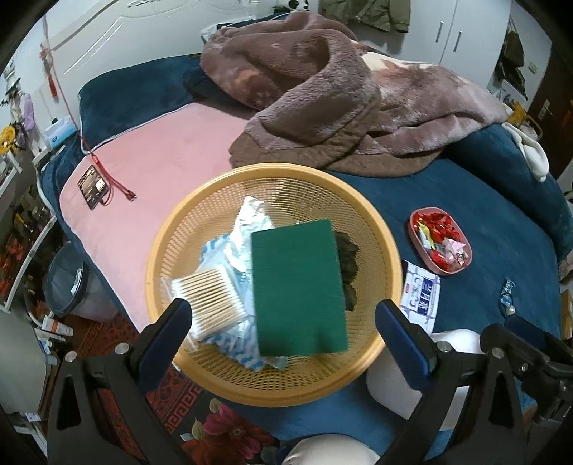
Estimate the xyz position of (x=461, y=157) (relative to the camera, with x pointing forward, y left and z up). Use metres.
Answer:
(0.483, -0.539, 0.246)

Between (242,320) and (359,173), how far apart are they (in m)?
0.368

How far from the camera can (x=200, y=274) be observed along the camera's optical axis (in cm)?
24.1

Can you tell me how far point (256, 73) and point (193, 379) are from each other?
2.004 ft

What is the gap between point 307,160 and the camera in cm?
41.2

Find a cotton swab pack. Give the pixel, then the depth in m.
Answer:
(211, 297), 0.233 m

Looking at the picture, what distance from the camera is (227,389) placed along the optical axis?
154 mm

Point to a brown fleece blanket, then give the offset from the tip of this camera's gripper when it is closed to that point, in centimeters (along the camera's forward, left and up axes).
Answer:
[322,89], offset (16.6, -6.0, 27.6)

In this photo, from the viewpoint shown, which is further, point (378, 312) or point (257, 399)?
point (257, 399)

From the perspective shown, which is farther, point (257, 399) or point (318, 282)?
point (318, 282)

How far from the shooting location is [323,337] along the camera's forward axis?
21.1 cm

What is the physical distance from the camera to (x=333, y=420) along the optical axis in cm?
21.5

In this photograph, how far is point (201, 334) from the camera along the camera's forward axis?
0.674 feet

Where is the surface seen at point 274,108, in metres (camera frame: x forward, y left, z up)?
(0.367, 0.021, 0.247)

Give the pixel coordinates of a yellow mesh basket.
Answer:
(201, 211)

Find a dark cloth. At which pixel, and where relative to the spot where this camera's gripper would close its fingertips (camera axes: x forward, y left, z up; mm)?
(349, 261), offset (134, -79, 5)

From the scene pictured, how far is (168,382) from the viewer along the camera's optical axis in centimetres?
57.3

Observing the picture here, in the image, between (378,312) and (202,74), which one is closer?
(378,312)

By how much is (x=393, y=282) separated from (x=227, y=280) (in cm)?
18.8

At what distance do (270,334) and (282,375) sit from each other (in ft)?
0.158

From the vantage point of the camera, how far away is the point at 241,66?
1.458ft
